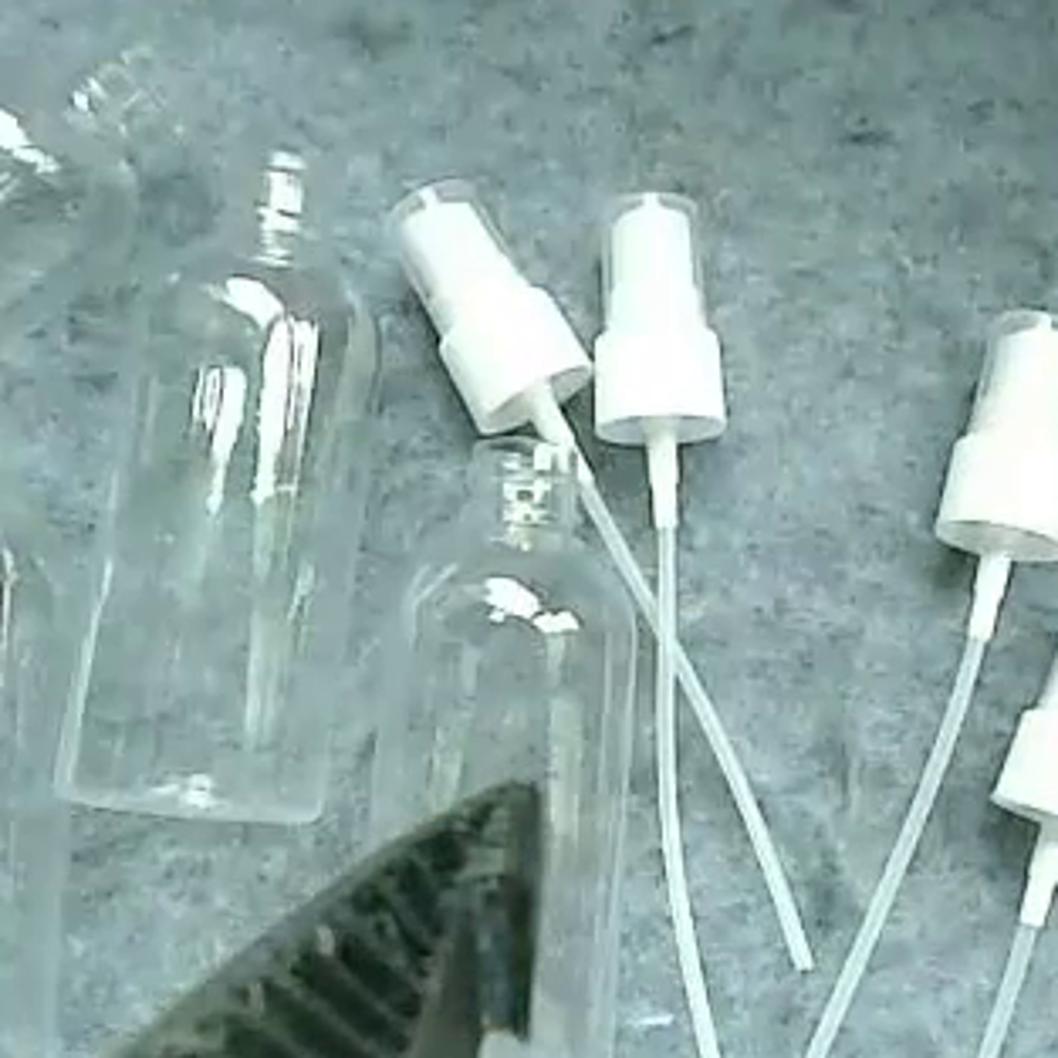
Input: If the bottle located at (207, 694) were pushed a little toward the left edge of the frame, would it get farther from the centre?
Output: Yes
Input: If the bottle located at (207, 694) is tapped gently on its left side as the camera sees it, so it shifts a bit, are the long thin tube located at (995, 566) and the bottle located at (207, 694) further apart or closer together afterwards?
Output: Closer together
